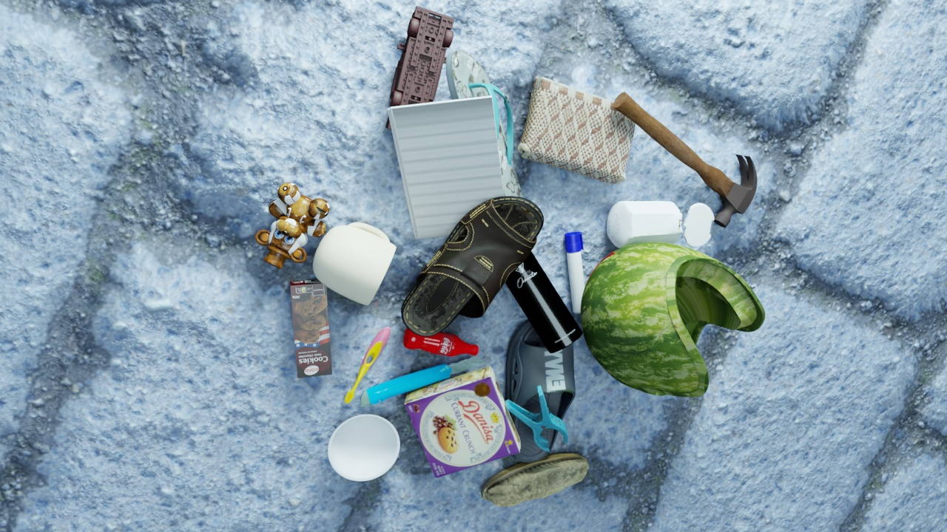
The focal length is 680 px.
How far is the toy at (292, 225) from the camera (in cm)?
95.8
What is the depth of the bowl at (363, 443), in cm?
106.2
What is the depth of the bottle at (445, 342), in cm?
106.7
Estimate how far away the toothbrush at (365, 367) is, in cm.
105.4
